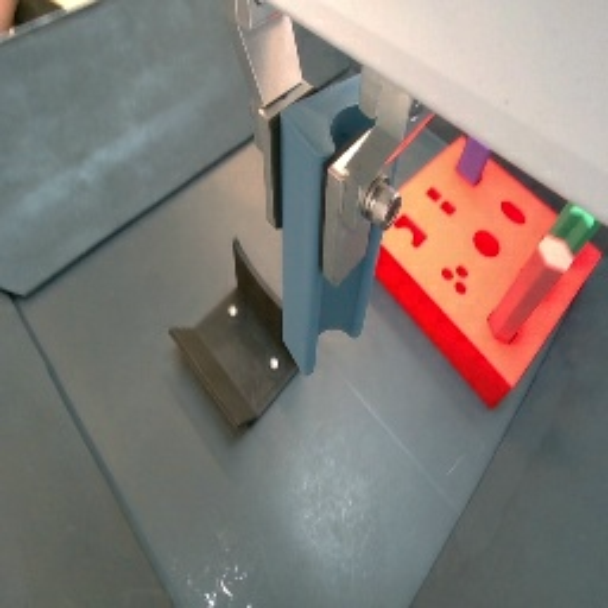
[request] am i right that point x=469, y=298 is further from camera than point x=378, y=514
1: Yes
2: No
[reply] 1
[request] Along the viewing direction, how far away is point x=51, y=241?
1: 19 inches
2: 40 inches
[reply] 1
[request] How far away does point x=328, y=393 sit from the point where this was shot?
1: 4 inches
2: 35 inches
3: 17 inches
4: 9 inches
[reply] 3
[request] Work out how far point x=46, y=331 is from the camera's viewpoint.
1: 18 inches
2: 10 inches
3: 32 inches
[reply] 1
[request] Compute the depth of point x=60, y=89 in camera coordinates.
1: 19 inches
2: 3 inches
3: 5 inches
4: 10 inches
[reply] 1
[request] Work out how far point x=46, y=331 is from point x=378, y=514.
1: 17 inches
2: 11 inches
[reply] 1
